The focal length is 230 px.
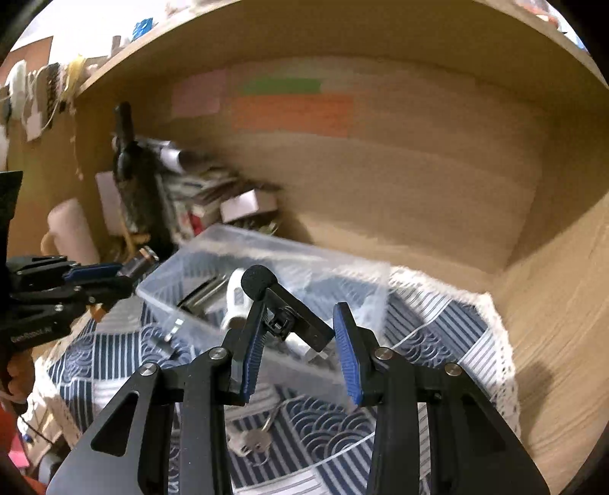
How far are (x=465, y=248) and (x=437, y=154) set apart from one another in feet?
0.521

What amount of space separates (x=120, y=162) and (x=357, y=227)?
409mm

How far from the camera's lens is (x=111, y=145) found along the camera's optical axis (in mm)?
333

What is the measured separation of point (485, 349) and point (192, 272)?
0.422 meters

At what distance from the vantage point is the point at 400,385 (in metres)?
0.060

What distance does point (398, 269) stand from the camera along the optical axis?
0.340 meters

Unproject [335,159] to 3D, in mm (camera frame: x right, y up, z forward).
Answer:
(56, 143, 338)

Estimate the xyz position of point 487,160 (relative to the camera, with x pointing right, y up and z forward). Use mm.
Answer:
(266, 131, 233)

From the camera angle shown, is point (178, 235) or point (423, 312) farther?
point (178, 235)

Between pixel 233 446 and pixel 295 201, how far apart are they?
1.209 ft

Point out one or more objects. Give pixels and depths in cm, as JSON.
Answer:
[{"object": "bin", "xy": [198, 262], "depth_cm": 31.8}]

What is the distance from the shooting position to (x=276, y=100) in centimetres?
31.8

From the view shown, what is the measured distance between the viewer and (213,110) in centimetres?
36.4

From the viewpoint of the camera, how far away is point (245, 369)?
0.073 meters

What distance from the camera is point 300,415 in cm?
18.8

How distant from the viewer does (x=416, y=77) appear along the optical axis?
0.221 meters

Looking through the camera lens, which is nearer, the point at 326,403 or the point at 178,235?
the point at 326,403

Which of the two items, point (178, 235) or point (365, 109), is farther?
point (178, 235)
